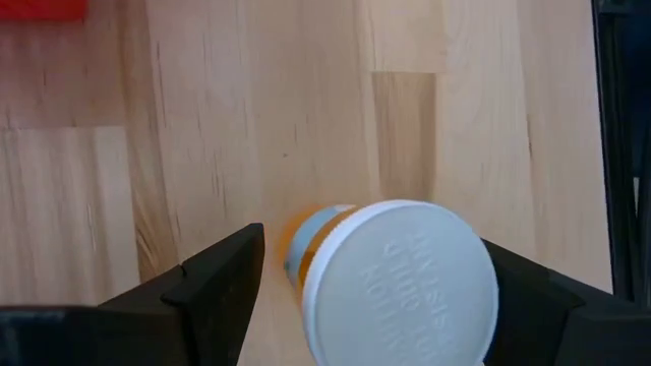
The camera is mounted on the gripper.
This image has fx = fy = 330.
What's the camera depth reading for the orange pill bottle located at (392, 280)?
roughly 0.07 m
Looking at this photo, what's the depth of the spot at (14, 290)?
roughly 0.10 m
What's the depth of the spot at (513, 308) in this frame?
roughly 0.08 m
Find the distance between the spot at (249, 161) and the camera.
roughly 0.13 m
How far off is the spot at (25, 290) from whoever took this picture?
roughly 0.11 m
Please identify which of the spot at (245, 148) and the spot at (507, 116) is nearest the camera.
the spot at (245, 148)
